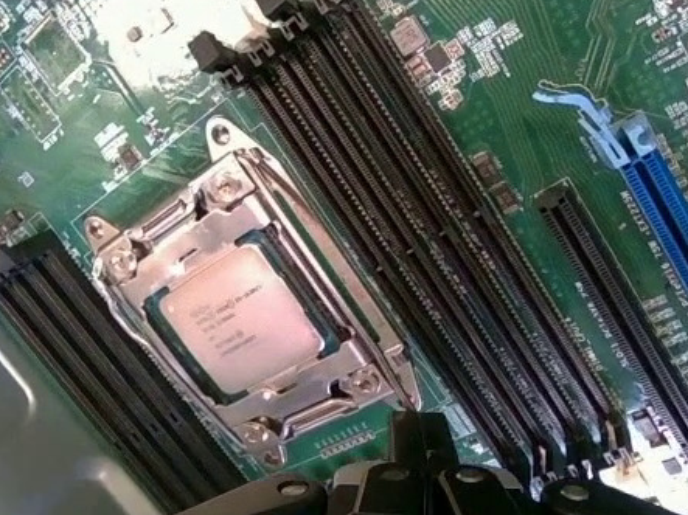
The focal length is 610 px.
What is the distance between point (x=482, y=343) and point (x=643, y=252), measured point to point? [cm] about 4.8 centimeters
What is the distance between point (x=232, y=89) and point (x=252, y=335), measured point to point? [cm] about 7.2 centimeters
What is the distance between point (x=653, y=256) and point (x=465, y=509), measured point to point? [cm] about 9.0 centimeters
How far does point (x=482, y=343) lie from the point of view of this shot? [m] about 0.168 meters
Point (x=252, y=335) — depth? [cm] about 18.5 centimeters
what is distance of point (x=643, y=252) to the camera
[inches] about 5.9 inches
